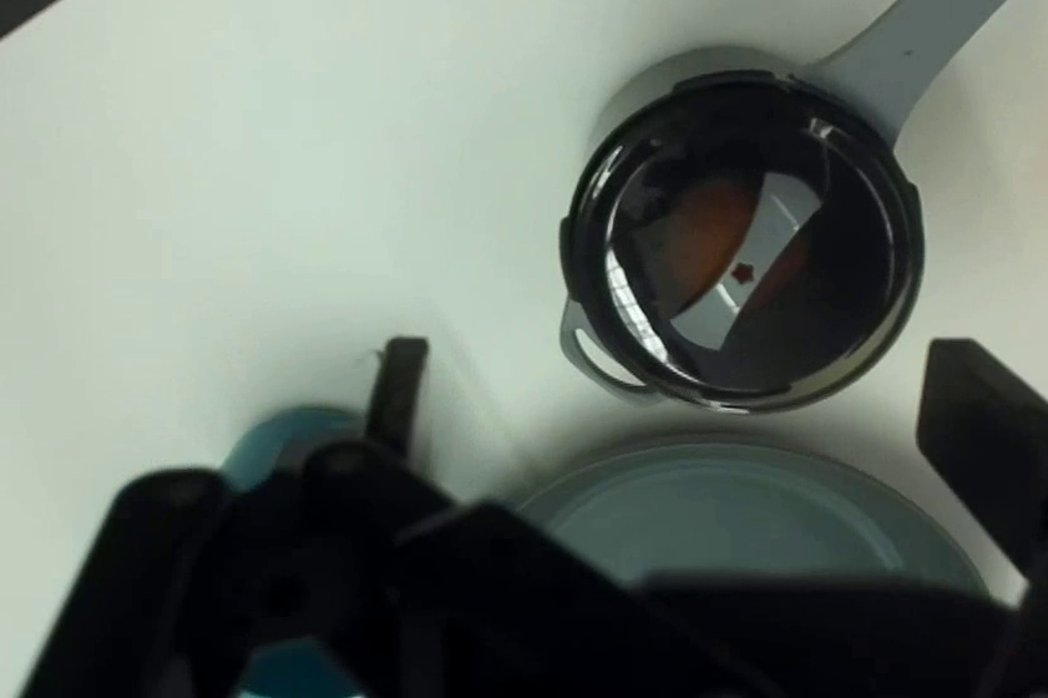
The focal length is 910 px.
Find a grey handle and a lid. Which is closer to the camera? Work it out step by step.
Grey handle: pixel (637, 394), depth ≈ 35.3 cm
Lid: pixel (743, 232), depth ≈ 30.4 cm
Comparison: 30.4 < 35.3
Answer: lid
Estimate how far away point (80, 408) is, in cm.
47.9
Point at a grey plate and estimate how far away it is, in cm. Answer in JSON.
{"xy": [693, 506], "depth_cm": 44.0}
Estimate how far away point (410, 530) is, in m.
0.096
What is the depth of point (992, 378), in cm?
13.8
